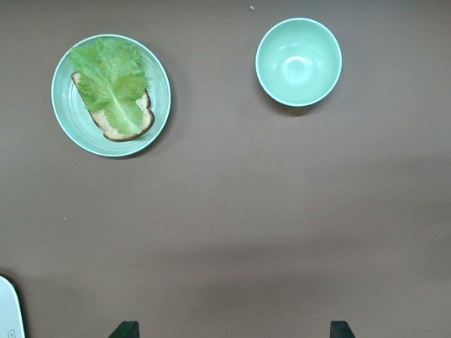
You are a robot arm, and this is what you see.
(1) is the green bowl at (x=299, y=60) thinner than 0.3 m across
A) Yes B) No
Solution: A)
